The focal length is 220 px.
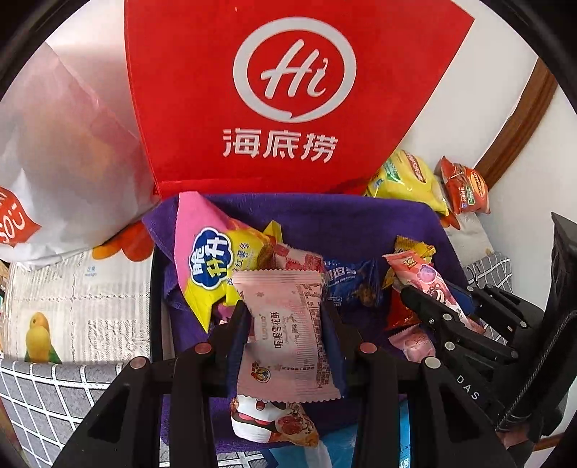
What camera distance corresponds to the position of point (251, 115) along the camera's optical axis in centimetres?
13.7

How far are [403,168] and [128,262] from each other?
36.0cm

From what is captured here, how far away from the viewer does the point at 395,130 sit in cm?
15.9

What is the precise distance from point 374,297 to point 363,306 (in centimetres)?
1.4

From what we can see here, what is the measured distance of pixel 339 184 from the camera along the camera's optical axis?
215 mm

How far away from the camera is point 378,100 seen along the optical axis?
13.3cm

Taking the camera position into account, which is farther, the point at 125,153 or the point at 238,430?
the point at 125,153

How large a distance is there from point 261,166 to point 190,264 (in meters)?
0.104

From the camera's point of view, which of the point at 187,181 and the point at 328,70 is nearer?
the point at 328,70

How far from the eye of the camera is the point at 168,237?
0.536ft

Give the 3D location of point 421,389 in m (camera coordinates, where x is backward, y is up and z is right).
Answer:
(-0.055, -0.048, 0.048)

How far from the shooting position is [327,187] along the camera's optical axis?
215mm

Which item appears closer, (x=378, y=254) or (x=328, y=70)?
(x=328, y=70)

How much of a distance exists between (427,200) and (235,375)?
1.087 ft

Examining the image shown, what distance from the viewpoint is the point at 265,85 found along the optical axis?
0.387 feet

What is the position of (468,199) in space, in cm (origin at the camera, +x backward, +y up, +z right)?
(-32.5, 10.3, 37.2)

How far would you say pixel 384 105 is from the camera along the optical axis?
0.445ft

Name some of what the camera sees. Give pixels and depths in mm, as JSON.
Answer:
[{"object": "red bag", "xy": [289, 90], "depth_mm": 123}]
